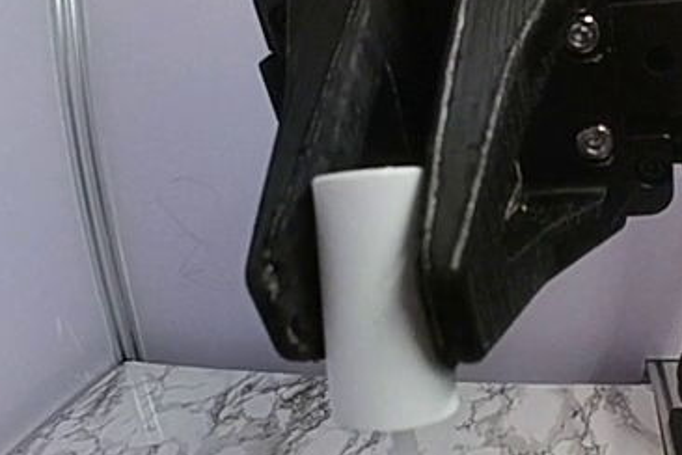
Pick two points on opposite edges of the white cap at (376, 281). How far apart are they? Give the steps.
Physical span ≈ 3.0 cm
Opposite edges: (361, 169), (398, 430)
Span in pixels = sqrt((398 - 361)^2 + (430 - 169)^2) = 264 px
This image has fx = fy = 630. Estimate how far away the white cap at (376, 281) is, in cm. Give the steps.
Depth = focal length * physical span / span in pixels = 630 * 3.0 / 264 = 7.2 cm
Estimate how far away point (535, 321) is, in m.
0.742
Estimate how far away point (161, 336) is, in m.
0.863
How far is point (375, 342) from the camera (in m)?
0.070
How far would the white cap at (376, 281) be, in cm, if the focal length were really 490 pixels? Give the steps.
Depth = focal length * physical span / span in pixels = 490 * 3.0 / 264 = 5.6 cm
